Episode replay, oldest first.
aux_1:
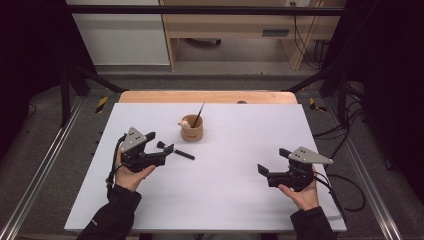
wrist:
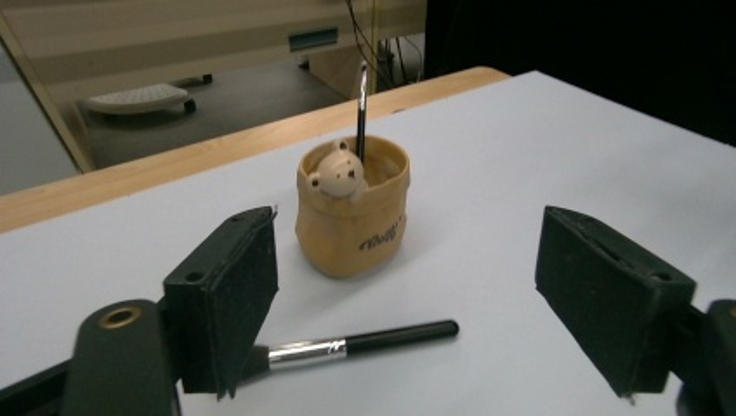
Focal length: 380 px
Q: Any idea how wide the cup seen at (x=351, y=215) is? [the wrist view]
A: 7.4 cm
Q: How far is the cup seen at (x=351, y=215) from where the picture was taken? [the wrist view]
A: 24.0 cm
